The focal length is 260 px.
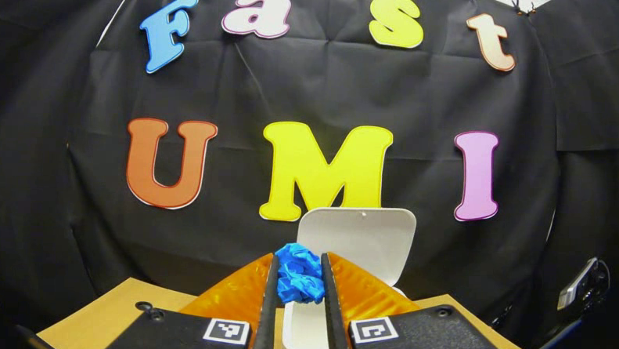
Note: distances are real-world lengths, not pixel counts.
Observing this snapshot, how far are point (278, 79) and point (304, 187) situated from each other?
1.097 ft

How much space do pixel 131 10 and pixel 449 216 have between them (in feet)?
4.372

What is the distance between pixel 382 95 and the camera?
63.8 cm

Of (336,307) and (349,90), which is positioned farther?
(349,90)

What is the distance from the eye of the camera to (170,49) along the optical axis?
59.4 cm

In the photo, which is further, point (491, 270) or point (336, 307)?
point (491, 270)

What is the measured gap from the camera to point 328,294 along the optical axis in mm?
97

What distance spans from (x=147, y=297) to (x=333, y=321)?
830mm

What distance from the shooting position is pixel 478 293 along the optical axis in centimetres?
66.5

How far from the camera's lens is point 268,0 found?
0.598m

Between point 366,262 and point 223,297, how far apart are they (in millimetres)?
316

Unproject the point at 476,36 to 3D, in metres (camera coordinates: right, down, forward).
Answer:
(0.600, -0.525, 0.608)

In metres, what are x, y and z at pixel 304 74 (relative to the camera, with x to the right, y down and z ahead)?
(-0.014, -0.308, 0.637)

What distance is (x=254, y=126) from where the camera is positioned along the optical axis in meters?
0.637

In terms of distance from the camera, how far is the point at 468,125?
61.6 cm

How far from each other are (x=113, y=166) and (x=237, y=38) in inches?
22.71

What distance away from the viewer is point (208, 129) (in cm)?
62.3

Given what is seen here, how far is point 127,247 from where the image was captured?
2.040 ft

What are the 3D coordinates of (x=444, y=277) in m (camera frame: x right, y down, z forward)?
(0.431, 0.387, 0.661)

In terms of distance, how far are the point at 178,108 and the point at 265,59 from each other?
0.961 ft
